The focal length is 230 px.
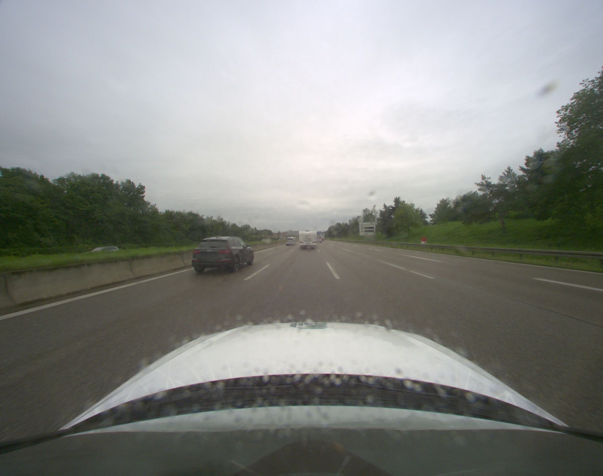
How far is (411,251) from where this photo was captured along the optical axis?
24.1 meters

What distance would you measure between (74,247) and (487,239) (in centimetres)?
5925

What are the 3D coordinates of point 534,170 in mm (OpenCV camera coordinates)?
(23353, -6660, 22981)

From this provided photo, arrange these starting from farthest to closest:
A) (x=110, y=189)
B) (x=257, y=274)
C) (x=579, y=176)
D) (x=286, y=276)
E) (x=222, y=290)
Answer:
(x=110, y=189)
(x=579, y=176)
(x=257, y=274)
(x=286, y=276)
(x=222, y=290)

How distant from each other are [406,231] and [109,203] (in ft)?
232

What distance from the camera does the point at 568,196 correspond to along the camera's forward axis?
18.0 meters

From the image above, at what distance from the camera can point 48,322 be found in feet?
13.9

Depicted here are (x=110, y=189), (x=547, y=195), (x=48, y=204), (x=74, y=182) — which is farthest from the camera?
(x=110, y=189)

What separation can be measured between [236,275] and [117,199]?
172 feet

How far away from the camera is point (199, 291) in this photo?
21.6 ft

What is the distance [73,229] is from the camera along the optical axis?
126 feet

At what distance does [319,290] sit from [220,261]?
4199 mm

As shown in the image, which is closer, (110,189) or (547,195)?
(547,195)

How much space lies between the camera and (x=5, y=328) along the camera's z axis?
13.0 ft

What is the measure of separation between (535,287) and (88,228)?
57690 millimetres

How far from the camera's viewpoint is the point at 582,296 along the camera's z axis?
18.7 ft

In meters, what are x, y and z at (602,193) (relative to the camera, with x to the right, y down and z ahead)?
(21.38, -3.07, 16.27)

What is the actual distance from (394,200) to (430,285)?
64088 mm

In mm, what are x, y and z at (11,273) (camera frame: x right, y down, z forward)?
(-6927, 864, 5316)

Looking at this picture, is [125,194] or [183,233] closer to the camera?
[125,194]

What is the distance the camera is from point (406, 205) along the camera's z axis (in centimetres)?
5419

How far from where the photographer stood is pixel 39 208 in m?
31.3

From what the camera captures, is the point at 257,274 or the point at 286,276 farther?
the point at 257,274
